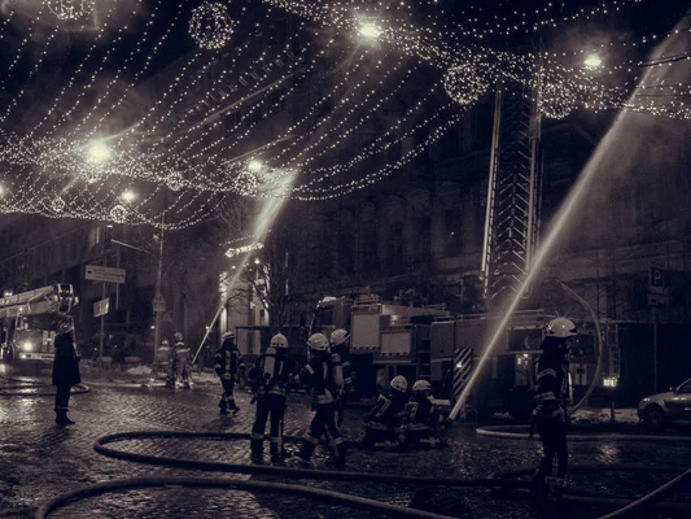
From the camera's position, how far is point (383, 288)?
35.7m

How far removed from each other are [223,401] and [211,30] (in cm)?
878

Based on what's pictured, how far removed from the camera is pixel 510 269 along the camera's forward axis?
67.6 ft

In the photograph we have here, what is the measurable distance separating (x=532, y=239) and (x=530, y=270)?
930mm

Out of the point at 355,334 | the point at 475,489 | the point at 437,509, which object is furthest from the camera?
the point at 355,334

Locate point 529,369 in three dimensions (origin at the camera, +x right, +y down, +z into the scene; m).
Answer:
(4.11, 2.45, 17.42)

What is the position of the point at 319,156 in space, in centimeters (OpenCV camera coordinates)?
(-136, -540, 4073)

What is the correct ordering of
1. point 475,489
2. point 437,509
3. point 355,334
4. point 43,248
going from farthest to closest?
1. point 43,248
2. point 355,334
3. point 475,489
4. point 437,509

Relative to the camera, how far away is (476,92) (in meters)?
20.2

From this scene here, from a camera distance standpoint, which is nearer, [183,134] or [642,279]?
[642,279]

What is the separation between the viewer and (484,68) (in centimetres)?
2181

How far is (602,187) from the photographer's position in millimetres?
27789

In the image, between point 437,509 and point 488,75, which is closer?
point 437,509

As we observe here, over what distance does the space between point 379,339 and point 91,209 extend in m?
38.0

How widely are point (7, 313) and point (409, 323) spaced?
2582 cm

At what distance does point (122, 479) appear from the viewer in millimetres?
8178

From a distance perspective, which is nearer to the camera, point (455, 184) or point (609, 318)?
point (609, 318)

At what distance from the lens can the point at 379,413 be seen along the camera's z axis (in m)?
12.6

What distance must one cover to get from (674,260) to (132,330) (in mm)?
38447

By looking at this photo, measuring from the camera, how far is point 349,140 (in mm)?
39257

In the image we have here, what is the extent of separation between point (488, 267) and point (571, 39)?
12.5 m

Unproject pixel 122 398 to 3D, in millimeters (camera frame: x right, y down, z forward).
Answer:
(-6082, 3800, 21119)

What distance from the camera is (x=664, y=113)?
18751 millimetres
